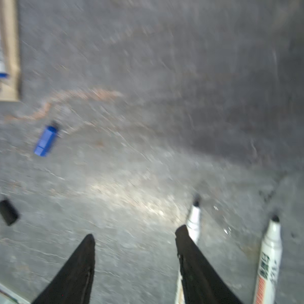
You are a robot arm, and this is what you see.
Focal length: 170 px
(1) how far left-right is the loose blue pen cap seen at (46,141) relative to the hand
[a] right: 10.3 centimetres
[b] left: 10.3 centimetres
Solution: [b] left: 10.3 centimetres
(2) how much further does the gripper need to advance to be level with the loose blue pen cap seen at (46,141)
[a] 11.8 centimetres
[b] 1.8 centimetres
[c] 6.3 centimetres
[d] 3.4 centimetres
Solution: [a] 11.8 centimetres
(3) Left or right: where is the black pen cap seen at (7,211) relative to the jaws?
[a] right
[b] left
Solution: [b] left
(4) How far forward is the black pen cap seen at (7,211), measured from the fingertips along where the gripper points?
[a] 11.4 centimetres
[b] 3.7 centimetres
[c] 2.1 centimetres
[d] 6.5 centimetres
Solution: [a] 11.4 centimetres
